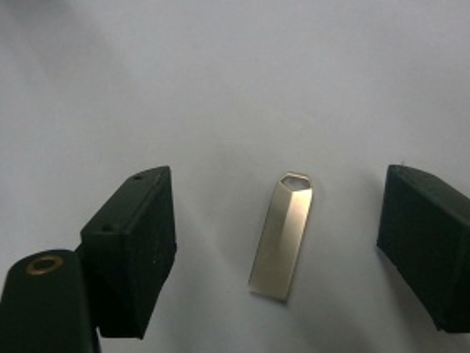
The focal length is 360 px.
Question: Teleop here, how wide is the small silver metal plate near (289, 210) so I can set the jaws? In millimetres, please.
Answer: 12 millimetres

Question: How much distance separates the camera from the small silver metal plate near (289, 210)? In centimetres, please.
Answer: 11.2 centimetres

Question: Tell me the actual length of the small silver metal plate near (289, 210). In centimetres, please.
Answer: 3.8 centimetres

